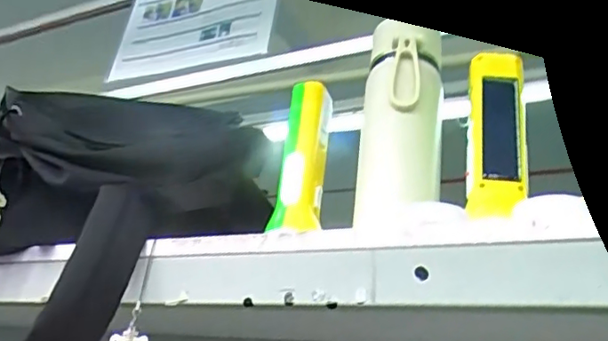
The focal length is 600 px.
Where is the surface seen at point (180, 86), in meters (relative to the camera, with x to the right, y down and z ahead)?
(-0.193, -0.131, 0.931)

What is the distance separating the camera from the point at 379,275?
41.0 centimetres

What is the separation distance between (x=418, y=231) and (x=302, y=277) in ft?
0.305

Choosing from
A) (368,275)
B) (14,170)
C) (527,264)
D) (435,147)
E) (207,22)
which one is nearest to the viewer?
(527,264)

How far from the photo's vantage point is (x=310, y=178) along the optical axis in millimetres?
542

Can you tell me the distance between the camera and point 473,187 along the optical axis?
1.490 ft

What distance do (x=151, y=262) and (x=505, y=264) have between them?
30.0 centimetres

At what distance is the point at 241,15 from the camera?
93.1cm

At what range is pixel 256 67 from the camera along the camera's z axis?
0.881 m

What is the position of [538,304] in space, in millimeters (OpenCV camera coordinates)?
(141, 81, 361)

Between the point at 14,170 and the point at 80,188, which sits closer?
the point at 80,188

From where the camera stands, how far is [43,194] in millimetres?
616

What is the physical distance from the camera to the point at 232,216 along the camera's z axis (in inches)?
20.99

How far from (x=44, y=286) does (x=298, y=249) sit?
0.276 m

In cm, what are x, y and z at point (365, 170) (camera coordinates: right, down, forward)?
(5.3, 0.0, 51.2)

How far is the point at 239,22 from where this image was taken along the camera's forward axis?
3.053 feet

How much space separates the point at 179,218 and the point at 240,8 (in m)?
0.501

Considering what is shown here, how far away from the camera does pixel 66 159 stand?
0.579 m

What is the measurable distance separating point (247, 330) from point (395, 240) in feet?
1.560

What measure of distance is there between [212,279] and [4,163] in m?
0.322

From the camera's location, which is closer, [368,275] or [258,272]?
[368,275]

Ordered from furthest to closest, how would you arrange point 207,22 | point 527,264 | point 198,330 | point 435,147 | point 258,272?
point 207,22 → point 198,330 → point 435,147 → point 258,272 → point 527,264

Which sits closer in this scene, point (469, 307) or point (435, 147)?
point (469, 307)
